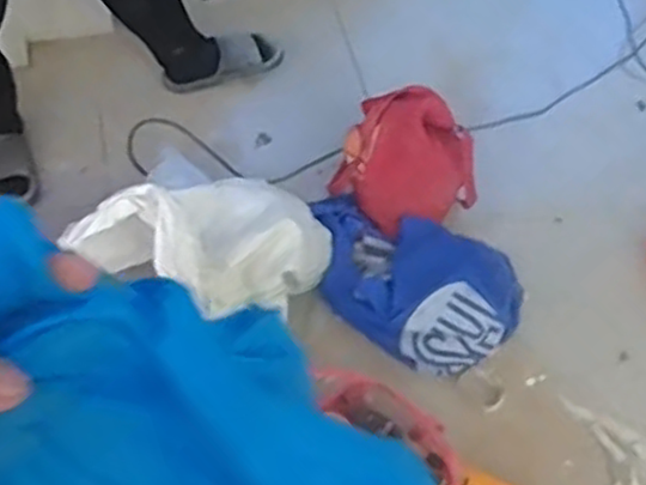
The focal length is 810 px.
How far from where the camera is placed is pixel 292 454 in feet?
1.72

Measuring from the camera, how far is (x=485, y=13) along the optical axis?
1938 millimetres

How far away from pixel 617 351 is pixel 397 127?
59.7 cm

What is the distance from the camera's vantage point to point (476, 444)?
1.41m

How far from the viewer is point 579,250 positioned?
1.63 m

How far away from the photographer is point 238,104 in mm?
1775

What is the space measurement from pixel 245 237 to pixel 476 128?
655 mm

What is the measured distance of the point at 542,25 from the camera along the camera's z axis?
6.320 ft

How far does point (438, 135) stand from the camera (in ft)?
5.11

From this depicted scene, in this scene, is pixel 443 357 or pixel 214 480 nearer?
pixel 214 480

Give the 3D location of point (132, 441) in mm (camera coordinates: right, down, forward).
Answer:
(-89, 94, 413)

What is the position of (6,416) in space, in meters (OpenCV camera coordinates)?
(-0.124, 0.068, 0.348)

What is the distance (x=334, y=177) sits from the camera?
169.5 cm

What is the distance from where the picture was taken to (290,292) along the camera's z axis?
1440 millimetres

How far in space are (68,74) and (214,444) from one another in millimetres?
1510

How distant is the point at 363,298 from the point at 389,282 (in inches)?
2.37

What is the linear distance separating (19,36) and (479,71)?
102.3 cm

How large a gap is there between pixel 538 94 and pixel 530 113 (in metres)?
0.06

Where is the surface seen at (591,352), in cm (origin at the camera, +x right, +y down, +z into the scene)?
(51.1, 20.5, 151.2)
